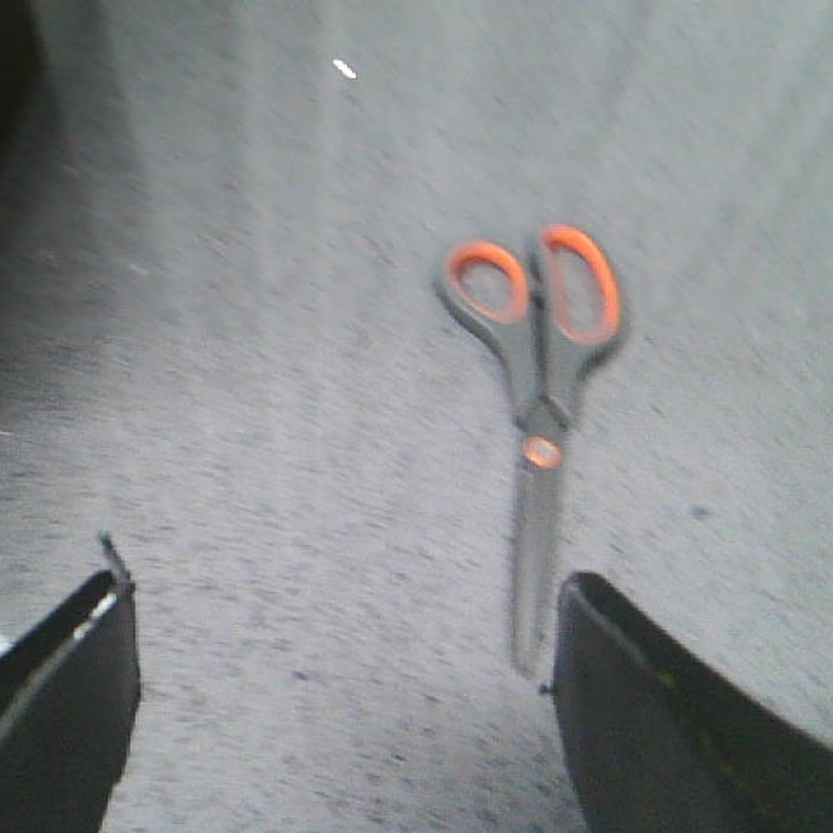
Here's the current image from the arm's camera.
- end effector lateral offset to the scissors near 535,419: right by 7.0 cm
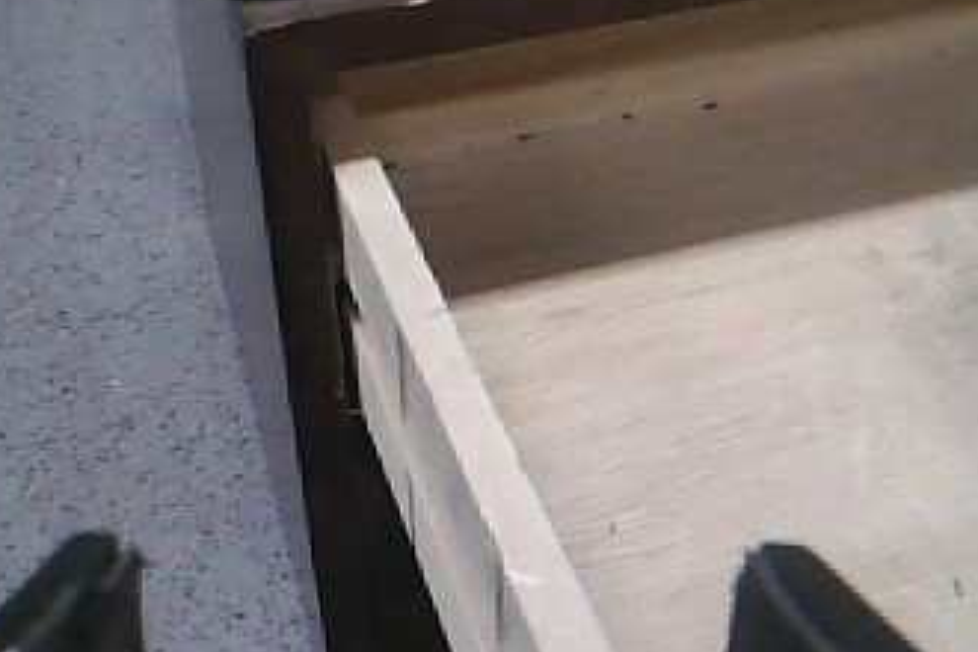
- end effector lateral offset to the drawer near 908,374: right by 10.1 cm
